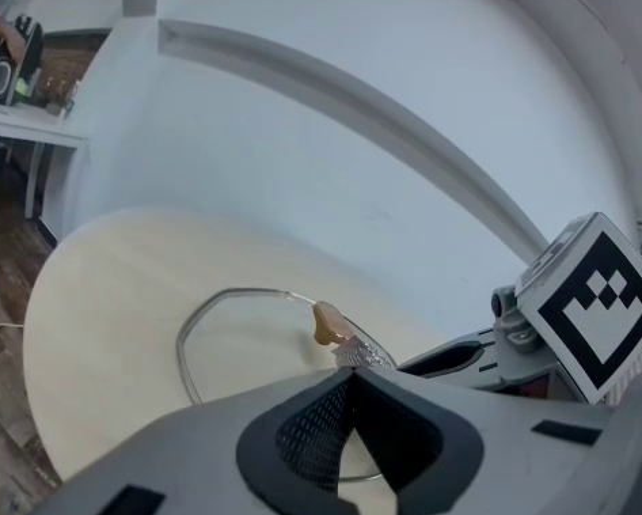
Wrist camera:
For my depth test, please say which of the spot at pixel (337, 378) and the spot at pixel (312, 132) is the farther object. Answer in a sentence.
The spot at pixel (312, 132) is the farther one.
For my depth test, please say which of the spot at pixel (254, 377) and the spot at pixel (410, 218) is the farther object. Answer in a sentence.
The spot at pixel (410, 218) is the farther one.
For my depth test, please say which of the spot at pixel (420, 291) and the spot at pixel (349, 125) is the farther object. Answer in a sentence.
The spot at pixel (420, 291) is the farther one.
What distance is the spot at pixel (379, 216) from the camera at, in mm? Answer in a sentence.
Its depth is about 960 mm.
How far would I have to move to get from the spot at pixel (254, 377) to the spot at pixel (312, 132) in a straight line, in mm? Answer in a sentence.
They're about 997 mm apart.
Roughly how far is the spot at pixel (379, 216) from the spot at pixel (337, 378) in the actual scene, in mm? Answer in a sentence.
It's about 950 mm.
